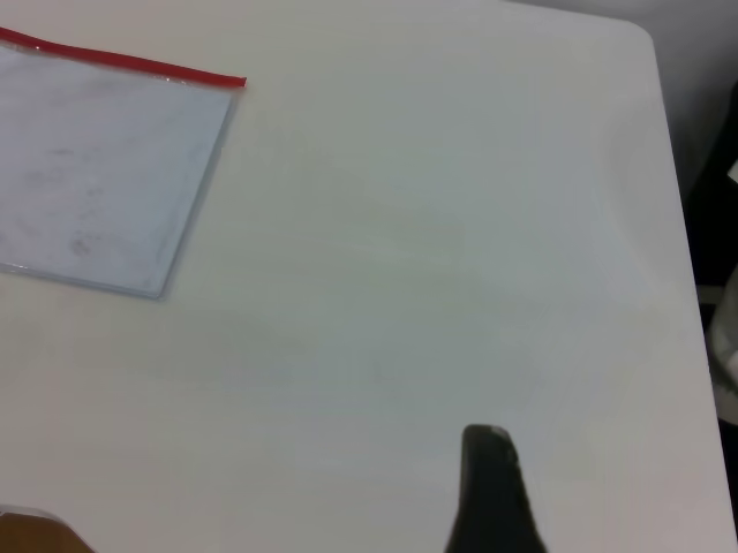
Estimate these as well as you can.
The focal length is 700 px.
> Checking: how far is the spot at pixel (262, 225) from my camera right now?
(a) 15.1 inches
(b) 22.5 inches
(b)
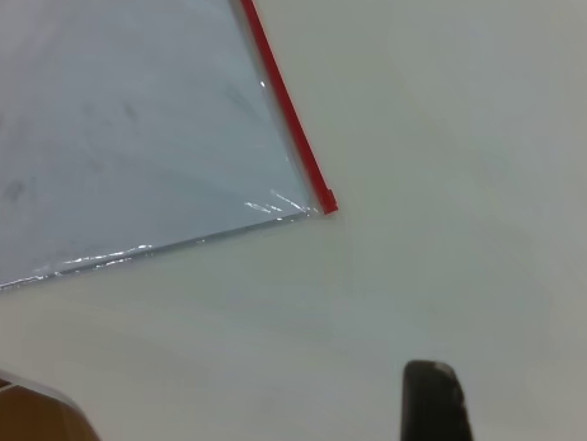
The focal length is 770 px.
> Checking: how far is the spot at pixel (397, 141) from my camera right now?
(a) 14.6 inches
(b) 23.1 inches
(b)
